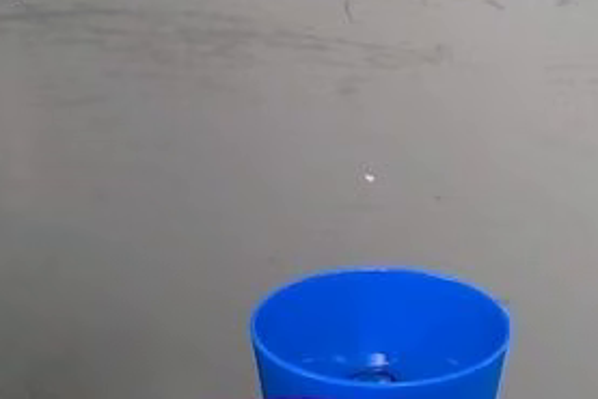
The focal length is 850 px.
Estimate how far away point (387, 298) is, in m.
0.21
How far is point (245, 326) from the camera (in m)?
0.77
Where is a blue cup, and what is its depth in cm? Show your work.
Location: (402, 344)
Edges: (264, 301), (496, 393)
Size in the image = sqrt((496 - 264)**2 + (393 - 301)**2) = 250 px
Actual size ~ 5.6 cm
Depth = focal length * actual size / size in the image = 850 * 5.6 / 250 = 19.0 cm
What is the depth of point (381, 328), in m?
0.21
